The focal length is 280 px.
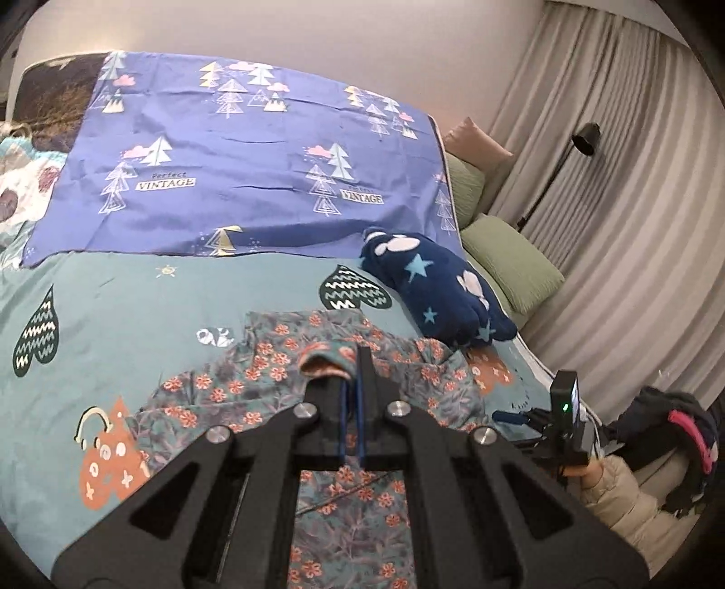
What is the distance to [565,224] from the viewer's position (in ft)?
3.302

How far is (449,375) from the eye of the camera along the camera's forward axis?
0.392 meters

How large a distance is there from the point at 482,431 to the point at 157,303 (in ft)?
1.317

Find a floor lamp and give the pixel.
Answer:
(585,141)

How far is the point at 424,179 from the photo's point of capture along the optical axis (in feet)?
3.478

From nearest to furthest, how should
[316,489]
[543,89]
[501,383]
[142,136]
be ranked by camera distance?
[316,489], [501,383], [142,136], [543,89]

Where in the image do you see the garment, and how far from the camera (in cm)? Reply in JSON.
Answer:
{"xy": [272, 376], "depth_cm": 30.1}

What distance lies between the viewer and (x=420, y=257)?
48.7 centimetres

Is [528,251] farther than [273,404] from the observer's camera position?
Yes

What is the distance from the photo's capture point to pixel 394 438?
0.068 meters

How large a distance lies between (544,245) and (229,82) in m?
1.542

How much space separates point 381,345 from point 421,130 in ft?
3.581

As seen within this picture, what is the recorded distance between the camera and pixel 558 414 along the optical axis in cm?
24.0

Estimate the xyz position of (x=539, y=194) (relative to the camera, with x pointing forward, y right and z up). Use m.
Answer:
(1.122, 0.968, 0.481)

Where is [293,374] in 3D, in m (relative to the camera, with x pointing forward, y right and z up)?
(0.313, -0.067, -0.102)

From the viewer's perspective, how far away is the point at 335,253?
2.359ft

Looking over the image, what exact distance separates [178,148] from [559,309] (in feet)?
5.498

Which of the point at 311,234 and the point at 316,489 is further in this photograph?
the point at 311,234

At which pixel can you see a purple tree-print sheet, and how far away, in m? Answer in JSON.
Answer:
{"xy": [254, 159], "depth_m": 0.698}

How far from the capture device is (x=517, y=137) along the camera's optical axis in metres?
1.138
